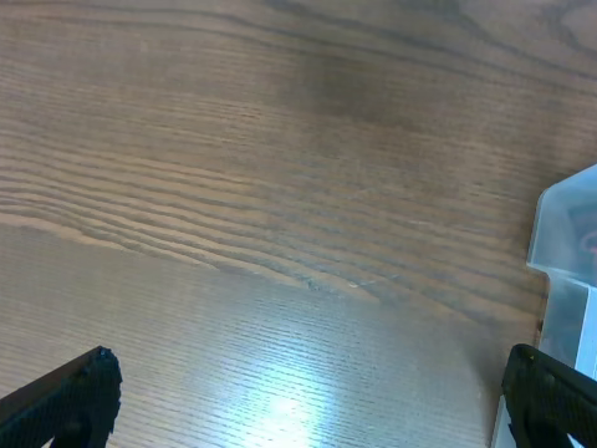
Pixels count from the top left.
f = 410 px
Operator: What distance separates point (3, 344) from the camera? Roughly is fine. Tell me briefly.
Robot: The z-distance from the camera to point (3, 344) is 36 centimetres.
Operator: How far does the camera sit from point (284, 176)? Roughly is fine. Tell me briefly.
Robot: The estimated depth of point (284, 176) from the camera is 34 centimetres.
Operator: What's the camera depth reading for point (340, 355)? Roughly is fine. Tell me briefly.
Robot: The camera is separated from point (340, 355) by 33 centimetres.
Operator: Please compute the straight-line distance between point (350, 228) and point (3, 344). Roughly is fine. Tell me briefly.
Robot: Point (350, 228) and point (3, 344) are 33 centimetres apart.
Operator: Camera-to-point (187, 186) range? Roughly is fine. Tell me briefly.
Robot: Point (187, 186) is at a depth of 35 centimetres.
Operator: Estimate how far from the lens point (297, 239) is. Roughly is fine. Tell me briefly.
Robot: The distance from the camera to point (297, 239) is 34 centimetres.
